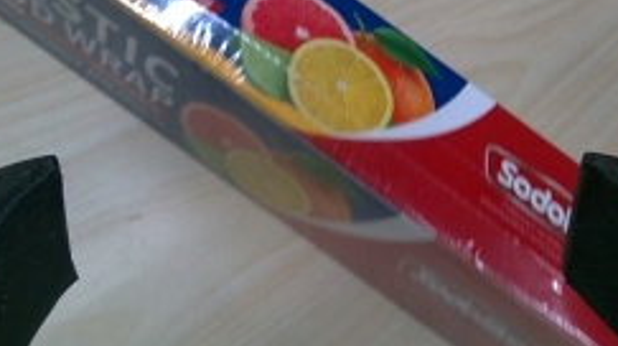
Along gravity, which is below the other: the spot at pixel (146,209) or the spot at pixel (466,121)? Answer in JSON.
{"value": "spot at pixel (146,209)"}
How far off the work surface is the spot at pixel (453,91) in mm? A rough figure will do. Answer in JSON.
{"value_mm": 52}
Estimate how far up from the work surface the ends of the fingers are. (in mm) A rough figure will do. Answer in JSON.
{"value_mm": 75}
